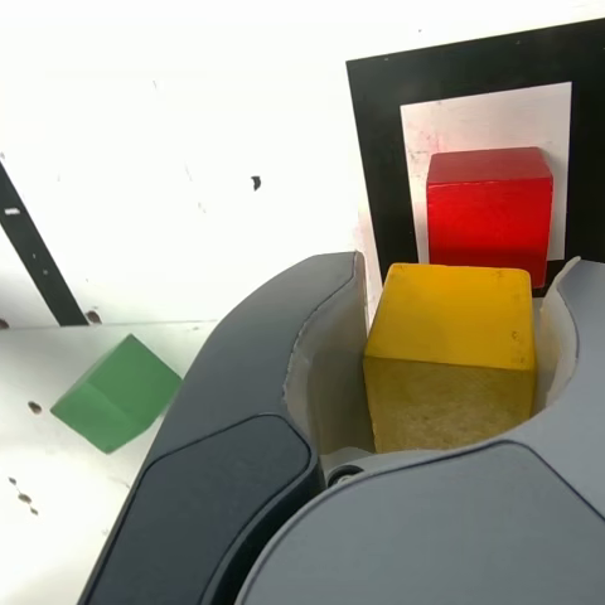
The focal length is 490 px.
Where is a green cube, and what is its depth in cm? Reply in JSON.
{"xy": [117, 391], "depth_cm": 24.9}
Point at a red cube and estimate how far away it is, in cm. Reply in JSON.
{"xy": [489, 208], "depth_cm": 15.9}
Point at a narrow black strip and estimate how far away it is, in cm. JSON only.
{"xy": [17, 213], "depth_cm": 24.2}
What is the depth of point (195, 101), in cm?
19.8
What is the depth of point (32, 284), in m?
0.26
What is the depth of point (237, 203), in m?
0.22
